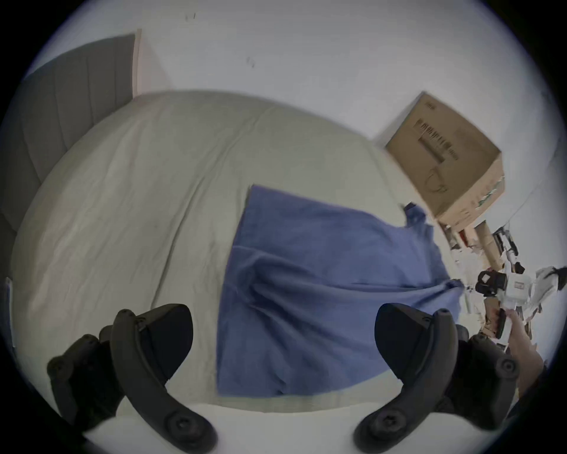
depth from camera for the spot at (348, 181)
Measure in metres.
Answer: 0.410 metres
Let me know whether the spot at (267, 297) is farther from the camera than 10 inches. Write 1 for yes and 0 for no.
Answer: 0
